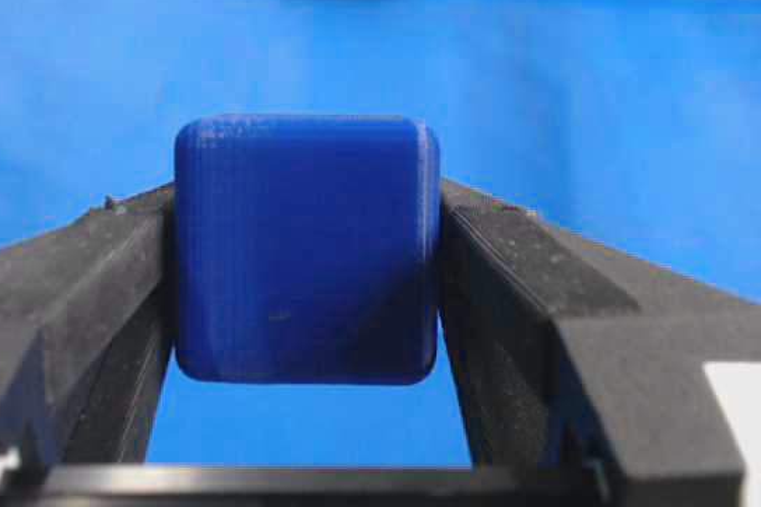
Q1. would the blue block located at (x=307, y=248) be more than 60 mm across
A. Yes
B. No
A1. B. No

